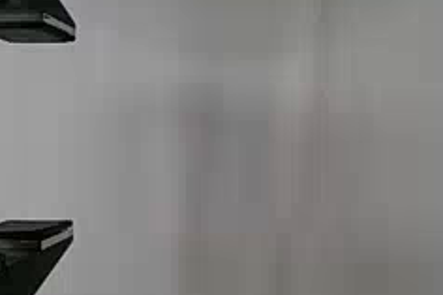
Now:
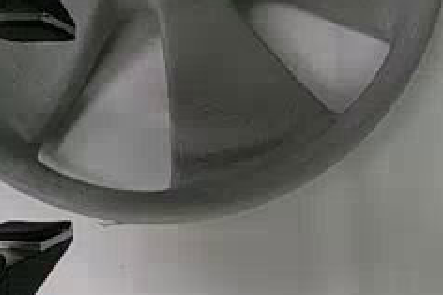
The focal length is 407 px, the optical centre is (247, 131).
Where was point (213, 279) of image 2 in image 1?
[186, 33]
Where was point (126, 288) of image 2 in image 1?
[104, 31]
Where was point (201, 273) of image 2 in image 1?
[177, 27]
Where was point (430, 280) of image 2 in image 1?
[379, 63]
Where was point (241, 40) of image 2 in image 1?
out of view
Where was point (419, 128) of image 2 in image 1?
out of view
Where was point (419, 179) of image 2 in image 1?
out of view
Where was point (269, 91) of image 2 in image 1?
out of view
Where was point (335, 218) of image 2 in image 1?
out of view
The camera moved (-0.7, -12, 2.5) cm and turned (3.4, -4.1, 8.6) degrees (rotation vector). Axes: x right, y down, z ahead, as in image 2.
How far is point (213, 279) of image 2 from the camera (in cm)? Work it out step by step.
Match in image 1: (186, 33)
Lens distortion: small
Corrected for the turn = (186, 33) rotated by (-3.4, 4.1, -8.6) degrees = (204, 67)
Disparity in y = 67 - 279 = -212 px
Pixels from centre = 67 - 131 = -64 px
Depth = (focal length * move down - pixels from centre * move ahead) / disparity = (407 * (-12) - (-64) * 2.5) / (-212) = (-4884 - (-160)) / (-212) = -4724 / (-212) = 22.3 cm
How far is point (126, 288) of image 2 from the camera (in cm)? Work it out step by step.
Match in image 1: (104, 31)
Lens distortion: small
Corrected for the turn = (104, 31) rotated by (-3.4, 4.1, -8.6) degrees = (126, 78)
Disparity in y = 78 - 288 = -210 px
Pixels from centre = 78 - 131 = -53 px
Depth = (focal length * move down - pixels from centre * move ahead) / disparity = (407 * (-12) - (-53) * 2.5) / (-210) = (-4884 - (-132.5)) / (-210) = -4751.5 / (-210) = 22.6 cm
